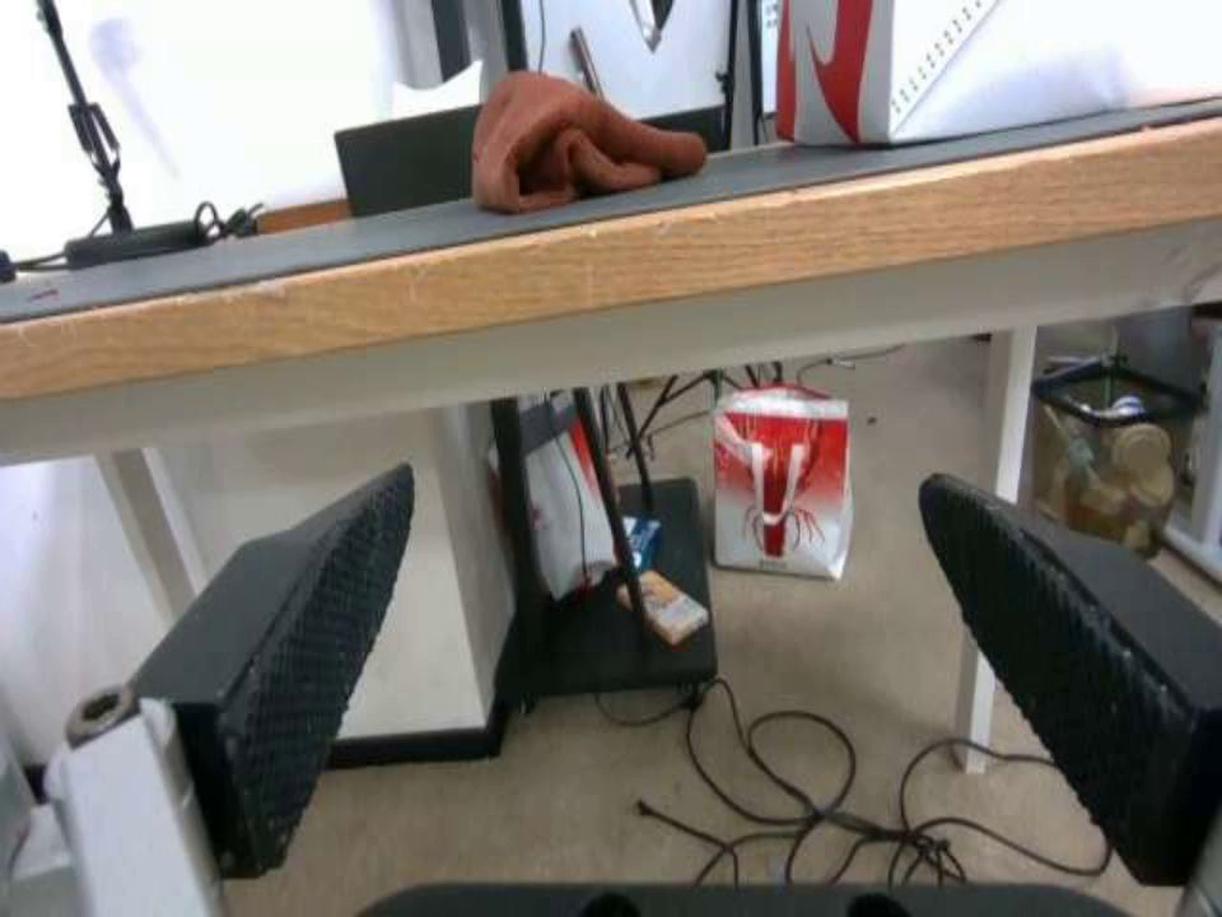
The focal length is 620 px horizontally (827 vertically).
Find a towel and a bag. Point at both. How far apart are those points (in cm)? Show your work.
Towel: pixel (549, 148), depth ≈ 33.9 cm
Bag: pixel (783, 501), depth ≈ 138.2 cm
Gap in the image plane ≈ 46.0 cm
Depth gap = 138.2 − 33.9 = 104.3 cm
Straight-line distance = √(gap in the image plane² + depth gap²) = √(46.0² + 104.3²) = 114.0 cm
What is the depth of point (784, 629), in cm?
126.9
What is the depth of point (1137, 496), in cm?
127.1
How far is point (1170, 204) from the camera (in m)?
0.23
